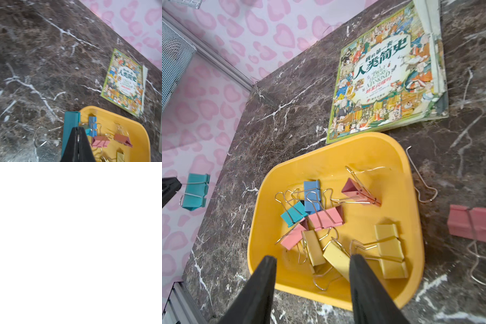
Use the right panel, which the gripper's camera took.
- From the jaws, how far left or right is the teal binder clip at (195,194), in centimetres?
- 16.1 cm left
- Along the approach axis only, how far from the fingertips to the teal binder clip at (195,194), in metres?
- About 0.145 m
